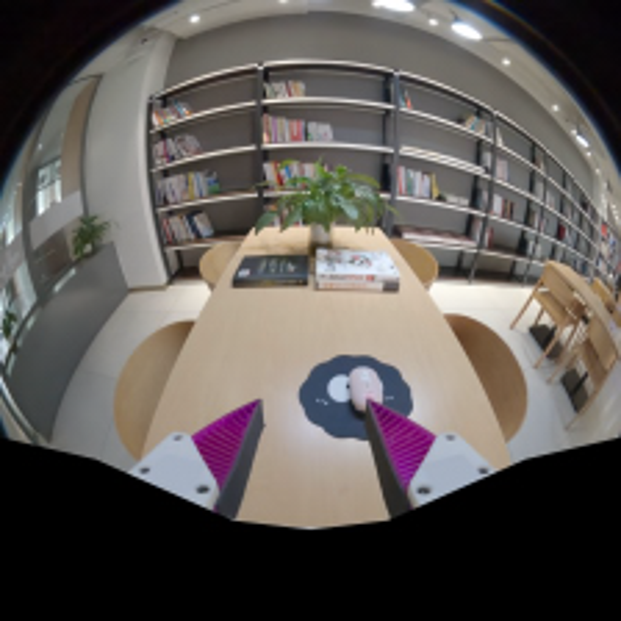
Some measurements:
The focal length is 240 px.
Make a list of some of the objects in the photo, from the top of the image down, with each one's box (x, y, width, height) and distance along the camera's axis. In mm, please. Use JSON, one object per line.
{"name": "green potted plant", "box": [255, 161, 141, 86], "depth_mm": 758}
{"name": "white book", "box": [194, 211, 19, 27], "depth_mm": 2139}
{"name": "wooden table", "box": [144, 227, 366, 300], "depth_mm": 556}
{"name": "wooden chair", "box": [391, 238, 47, 53], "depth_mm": 1072}
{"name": "wooden chair", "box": [200, 241, 41, 47], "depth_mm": 1085}
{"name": "white book", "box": [316, 250, 83, 33], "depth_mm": 784}
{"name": "black book", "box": [233, 255, 75, 33], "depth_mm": 800}
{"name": "wooden chair", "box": [446, 313, 81, 128], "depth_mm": 578}
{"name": "wooden chair", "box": [114, 322, 80, 138], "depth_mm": 529}
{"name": "black mouse pad", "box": [299, 355, 114, 86], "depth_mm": 456}
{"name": "pink computer mouse", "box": [349, 366, 34, 47], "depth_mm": 428}

